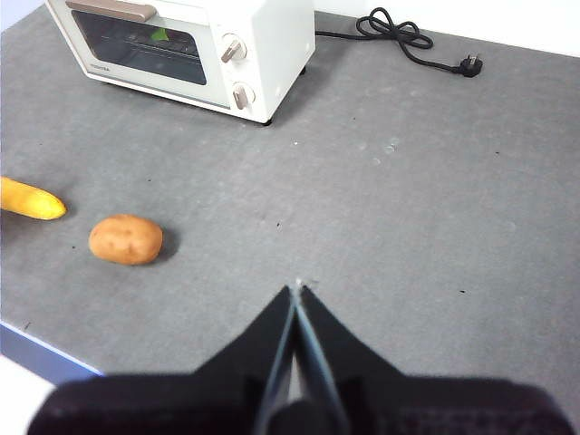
Q1. Width across the potato near (x=125, y=239), please. Use a full sentence.
A1. The potato near (x=125, y=239) measures 6.2cm across.

Q2. Tell me the distance from the camera to the yellow vegetable near (x=31, y=201). Use a full sentence.
A2. The range from the camera to the yellow vegetable near (x=31, y=201) is 56.3cm.

Q3. Quick question, how long is the potato near (x=125, y=239)? Use a full sentence.
A3. The actual length of the potato near (x=125, y=239) is close to 8.8cm.

